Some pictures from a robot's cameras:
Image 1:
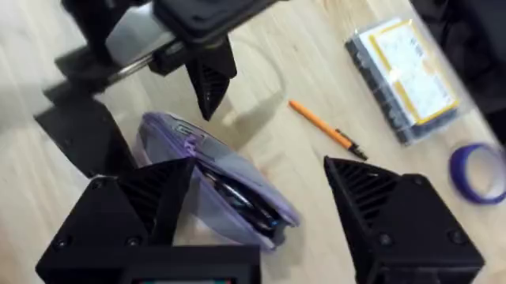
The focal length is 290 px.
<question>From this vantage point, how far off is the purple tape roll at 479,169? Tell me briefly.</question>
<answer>Estimated at 466 mm.</answer>
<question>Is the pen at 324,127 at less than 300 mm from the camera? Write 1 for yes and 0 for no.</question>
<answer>0</answer>
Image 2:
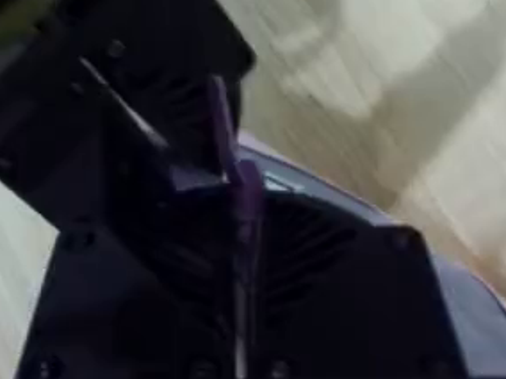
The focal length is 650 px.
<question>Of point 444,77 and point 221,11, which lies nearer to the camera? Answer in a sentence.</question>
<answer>It's point 221,11.</answer>
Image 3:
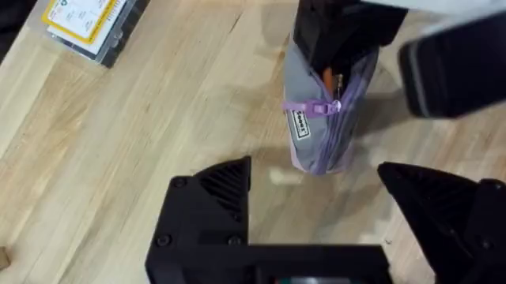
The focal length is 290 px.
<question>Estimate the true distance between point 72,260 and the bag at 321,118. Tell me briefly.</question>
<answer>Somewhere around 392 mm.</answer>
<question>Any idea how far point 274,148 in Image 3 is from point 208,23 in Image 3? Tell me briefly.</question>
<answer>Best guess: 208 mm.</answer>
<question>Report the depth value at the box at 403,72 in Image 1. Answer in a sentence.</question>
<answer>That's 450 mm.</answer>
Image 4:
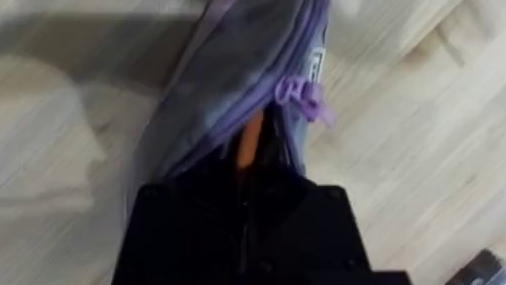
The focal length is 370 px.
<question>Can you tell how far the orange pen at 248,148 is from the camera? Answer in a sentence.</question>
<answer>It's 176 mm away.</answer>
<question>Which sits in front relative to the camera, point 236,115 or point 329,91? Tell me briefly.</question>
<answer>Looks like point 236,115.</answer>
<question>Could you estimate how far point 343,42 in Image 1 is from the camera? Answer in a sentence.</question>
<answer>It's 486 mm away.</answer>
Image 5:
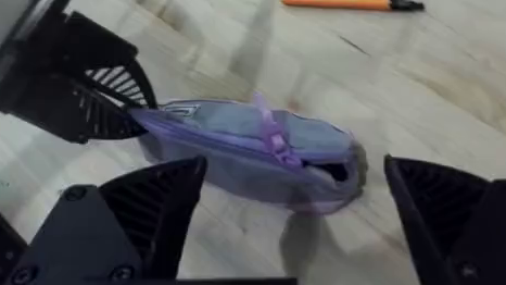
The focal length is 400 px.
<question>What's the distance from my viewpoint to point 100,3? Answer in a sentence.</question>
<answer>I'd estimate 501 mm.</answer>
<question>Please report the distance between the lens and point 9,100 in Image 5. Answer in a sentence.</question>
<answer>I'd estimate 278 mm.</answer>
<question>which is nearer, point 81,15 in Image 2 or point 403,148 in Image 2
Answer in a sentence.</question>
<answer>Point 81,15 in Image 2 is in front.</answer>
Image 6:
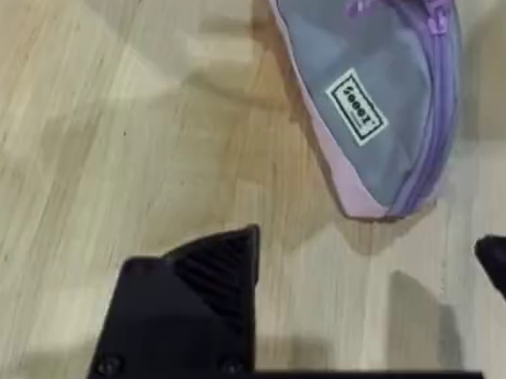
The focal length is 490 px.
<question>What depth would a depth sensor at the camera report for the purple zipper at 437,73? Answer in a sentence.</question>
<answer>The camera is 251 mm from the purple zipper at 437,73.</answer>
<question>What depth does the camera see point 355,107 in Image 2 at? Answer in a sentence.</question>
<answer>It's about 325 mm away.</answer>
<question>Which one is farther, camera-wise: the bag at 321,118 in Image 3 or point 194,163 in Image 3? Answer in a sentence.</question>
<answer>Point 194,163 in Image 3 is the more distant one.</answer>
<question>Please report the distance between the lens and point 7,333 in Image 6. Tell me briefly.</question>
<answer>About 267 mm from the camera.</answer>
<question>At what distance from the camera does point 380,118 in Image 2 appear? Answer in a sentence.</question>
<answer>That's 322 mm.</answer>
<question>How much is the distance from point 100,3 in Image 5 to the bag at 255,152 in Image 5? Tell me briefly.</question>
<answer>Looks like 328 mm.</answer>
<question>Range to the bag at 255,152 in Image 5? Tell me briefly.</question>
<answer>299 mm from the camera.</answer>
